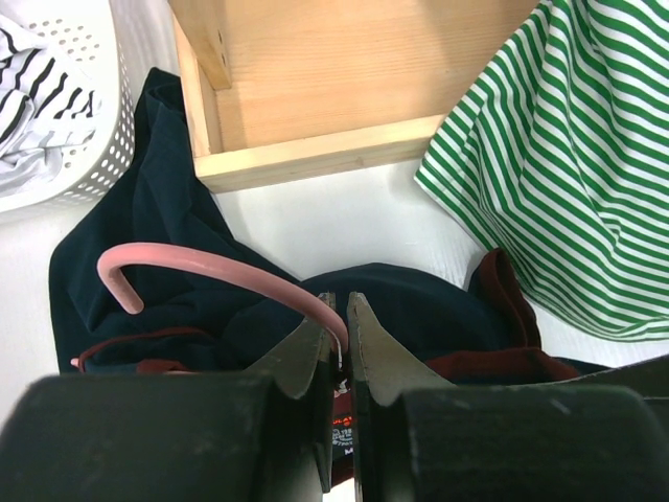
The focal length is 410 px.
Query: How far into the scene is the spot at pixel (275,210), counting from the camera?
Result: Close to 35.8cm.
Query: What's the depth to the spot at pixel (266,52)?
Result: Somewhere near 37.4cm.
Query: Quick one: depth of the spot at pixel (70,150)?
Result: Around 35.6cm.
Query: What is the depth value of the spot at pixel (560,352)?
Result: The depth is 34.8cm.
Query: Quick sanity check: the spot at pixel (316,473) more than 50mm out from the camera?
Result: Yes.
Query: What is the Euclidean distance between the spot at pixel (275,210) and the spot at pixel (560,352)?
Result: They're about 27.5cm apart.
